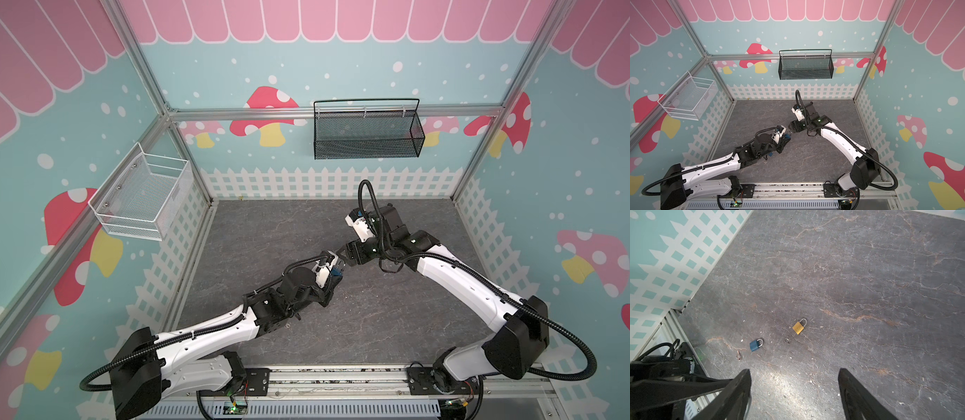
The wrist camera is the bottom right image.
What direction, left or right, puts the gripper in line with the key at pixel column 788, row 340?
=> left
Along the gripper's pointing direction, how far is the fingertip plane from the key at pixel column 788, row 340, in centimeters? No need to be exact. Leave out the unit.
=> 19
